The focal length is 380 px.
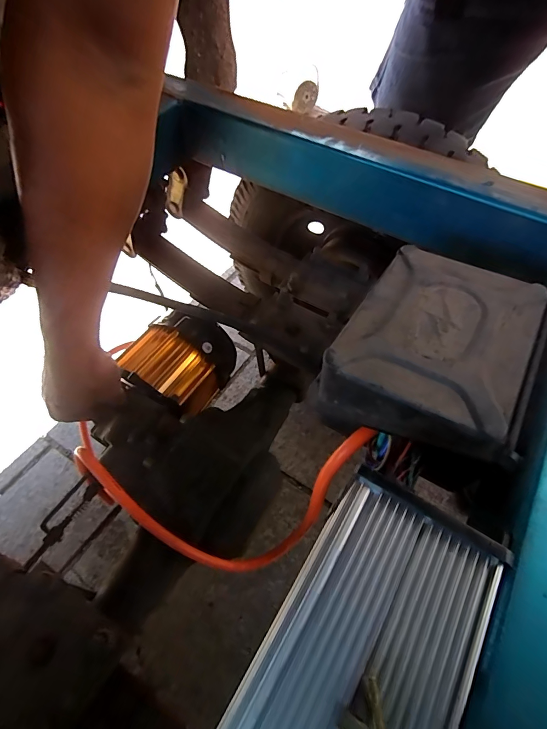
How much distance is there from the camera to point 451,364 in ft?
0.79

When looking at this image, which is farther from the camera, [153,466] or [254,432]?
[254,432]

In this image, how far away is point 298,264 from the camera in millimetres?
569

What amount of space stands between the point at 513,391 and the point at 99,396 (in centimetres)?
36.0

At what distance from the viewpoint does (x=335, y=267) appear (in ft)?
1.81

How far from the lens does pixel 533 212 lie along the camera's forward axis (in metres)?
0.32

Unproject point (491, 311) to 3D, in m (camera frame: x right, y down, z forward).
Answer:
(0.154, -0.037, 0.266)

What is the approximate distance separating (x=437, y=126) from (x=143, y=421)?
0.51m

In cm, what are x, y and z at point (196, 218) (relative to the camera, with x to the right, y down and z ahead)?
(-11.8, -22.4, 57.7)

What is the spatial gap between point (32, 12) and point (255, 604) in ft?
2.34

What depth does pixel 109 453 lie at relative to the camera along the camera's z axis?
0.44 metres

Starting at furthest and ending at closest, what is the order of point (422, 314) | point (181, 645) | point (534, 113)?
point (181, 645)
point (534, 113)
point (422, 314)

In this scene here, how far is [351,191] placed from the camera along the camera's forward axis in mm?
397

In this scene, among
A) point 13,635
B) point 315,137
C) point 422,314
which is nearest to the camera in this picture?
point 422,314

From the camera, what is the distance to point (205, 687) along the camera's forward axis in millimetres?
552

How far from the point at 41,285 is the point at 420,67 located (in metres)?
0.54

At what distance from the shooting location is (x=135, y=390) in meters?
0.47

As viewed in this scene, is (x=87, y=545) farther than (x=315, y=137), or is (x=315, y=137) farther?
(x=87, y=545)

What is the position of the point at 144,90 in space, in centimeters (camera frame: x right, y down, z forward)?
(-8.7, -18.4, 25.2)

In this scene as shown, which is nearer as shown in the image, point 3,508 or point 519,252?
point 519,252

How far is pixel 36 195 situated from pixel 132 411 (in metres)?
0.26

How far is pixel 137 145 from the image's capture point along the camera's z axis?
275mm
